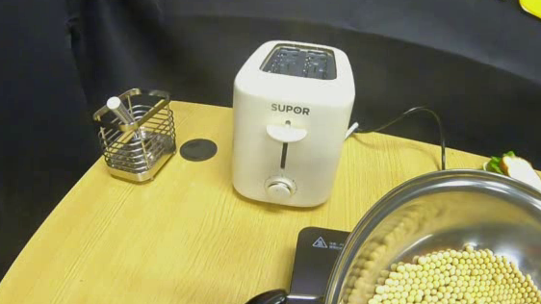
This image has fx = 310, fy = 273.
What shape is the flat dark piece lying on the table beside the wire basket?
It is round, like a flat disc.
What is the depth value of the spot at column 348, row 151?
47.7cm
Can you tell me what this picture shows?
A white toaster stands on a light wooden table with a wire basket to its left and a shiny metal container of small round yellowish beads or beans in the lower right corner, against a dark backdrop.
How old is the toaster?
I can't tell the toaster's age from the photo.
I'd like the distance from the camera to the pot @ column 478, row 295.
17.6cm
